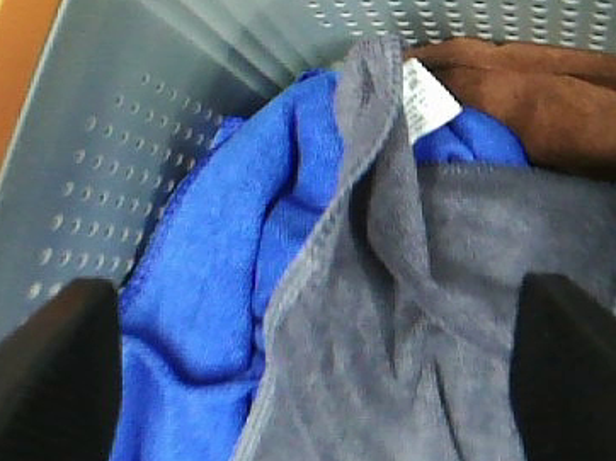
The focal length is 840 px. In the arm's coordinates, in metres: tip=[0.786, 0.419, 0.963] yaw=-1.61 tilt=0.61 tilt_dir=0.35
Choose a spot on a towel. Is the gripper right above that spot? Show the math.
Towel: pixel (453, 307)
Spot straight below the gripper: (416, 309)
Error right in the image ≈ 0.010 m
Error up in the image ≈ 0.001 m
Image right, in the arm's axes = (cos(yaw), sin(yaw)) = (cos(-1.61), sin(-1.61)) = (-0.039, -0.999)
Image up, in the arm's axes = (-sin(yaw), cos(yaw)) = (0.999, -0.039)
Move = error right × image right + error up × image up = 0.010 × (-0.039, -0.999) + 0.001 × (0.999, -0.039) = (0.001, -0.010) m
Target = tip + move = (0.786, 0.419) + (0.001, -0.010) = (0.787, 0.409) m
Distance to move = √(0.001² + (-0.010)²) = 0.010 m
Lined up (within 0.02 m)? 0.010 < 0.02, so yes
